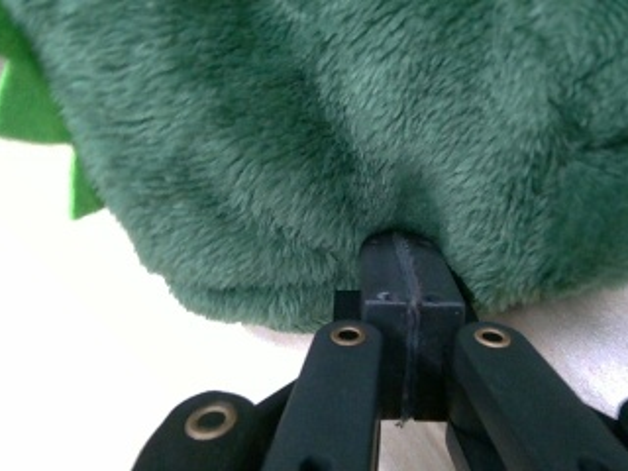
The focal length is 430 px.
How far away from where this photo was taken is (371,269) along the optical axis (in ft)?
0.267

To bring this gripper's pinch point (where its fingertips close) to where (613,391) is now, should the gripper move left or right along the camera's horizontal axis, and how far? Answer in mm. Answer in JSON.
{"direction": "right", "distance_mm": 49}

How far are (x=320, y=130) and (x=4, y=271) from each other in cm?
12.7

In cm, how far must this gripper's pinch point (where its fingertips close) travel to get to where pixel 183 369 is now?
6.3

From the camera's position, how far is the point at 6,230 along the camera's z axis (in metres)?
0.161

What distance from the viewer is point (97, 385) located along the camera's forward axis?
0.410 ft

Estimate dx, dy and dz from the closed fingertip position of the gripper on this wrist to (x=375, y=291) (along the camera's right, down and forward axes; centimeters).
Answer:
(-0.8, 0.3, -3.6)

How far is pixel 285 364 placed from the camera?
0.366 ft

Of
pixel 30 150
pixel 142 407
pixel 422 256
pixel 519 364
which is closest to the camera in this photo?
pixel 519 364

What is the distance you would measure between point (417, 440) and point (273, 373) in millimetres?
43

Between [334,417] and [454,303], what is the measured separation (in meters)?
0.030

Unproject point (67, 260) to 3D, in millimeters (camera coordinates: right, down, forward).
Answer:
(-81, 8, 148)

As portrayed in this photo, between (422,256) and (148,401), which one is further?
(148,401)

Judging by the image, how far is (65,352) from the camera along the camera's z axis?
13.2cm

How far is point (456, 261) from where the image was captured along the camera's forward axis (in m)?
0.079

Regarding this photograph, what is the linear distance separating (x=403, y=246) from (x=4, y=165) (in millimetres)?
167

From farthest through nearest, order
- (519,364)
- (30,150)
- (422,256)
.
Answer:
(30,150) > (422,256) > (519,364)

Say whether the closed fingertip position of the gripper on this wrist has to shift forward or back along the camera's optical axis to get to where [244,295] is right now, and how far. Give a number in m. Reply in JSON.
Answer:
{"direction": "back", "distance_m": 0.020}

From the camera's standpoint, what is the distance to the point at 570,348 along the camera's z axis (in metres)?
0.097

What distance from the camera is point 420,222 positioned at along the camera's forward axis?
8.5cm

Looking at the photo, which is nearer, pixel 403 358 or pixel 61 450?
pixel 403 358

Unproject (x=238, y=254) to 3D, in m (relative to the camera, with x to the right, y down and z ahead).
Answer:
(-0.017, 0.004, 0.100)

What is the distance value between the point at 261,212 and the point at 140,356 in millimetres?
62

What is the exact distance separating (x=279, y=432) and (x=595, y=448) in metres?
0.036

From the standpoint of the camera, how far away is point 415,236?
90 millimetres

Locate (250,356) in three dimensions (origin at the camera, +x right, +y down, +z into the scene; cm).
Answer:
(-1.7, 3.3, 11.7)

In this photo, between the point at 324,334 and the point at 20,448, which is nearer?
the point at 324,334
